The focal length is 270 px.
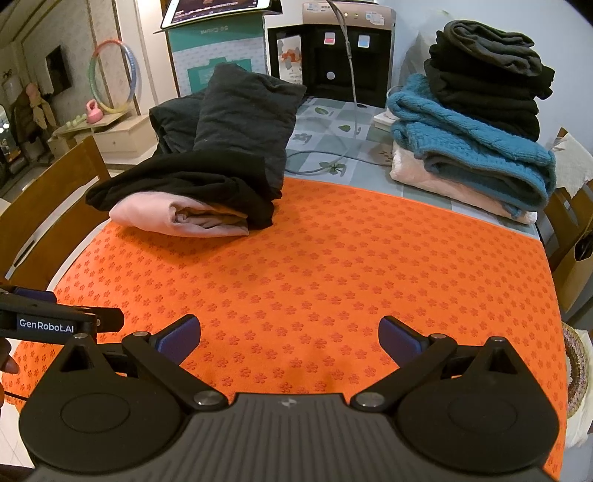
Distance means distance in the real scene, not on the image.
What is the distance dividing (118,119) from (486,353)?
11.762 ft

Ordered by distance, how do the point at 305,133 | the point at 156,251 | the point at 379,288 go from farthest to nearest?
the point at 305,133
the point at 156,251
the point at 379,288

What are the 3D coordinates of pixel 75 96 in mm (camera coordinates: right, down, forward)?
(-2897, -2089, 2455)

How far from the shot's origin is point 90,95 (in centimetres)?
240.9

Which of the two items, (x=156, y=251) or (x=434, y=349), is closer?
(x=434, y=349)

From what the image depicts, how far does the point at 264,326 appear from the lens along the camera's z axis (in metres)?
0.310

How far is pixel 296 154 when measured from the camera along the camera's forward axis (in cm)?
57.2

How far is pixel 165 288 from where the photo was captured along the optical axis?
13.82 inches

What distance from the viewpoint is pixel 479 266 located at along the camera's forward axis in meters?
0.344

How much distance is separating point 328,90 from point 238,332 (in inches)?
33.62

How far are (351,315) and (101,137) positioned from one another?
3.367 metres

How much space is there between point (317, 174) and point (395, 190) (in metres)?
0.151

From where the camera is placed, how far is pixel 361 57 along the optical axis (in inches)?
27.14

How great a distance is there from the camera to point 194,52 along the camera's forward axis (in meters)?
0.361

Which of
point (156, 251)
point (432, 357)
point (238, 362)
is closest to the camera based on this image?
point (432, 357)

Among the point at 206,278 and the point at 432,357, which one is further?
the point at 206,278

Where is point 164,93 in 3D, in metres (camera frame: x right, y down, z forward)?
(-1.344, -1.690, 2.414)

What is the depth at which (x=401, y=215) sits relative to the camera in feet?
1.386

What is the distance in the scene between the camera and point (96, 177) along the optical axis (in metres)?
0.541

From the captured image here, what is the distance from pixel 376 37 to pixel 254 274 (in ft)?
2.560

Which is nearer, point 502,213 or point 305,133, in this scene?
point 502,213

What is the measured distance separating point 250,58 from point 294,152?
23.8 centimetres

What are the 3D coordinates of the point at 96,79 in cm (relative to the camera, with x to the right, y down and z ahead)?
(-234.4, -208.5, 224.3)
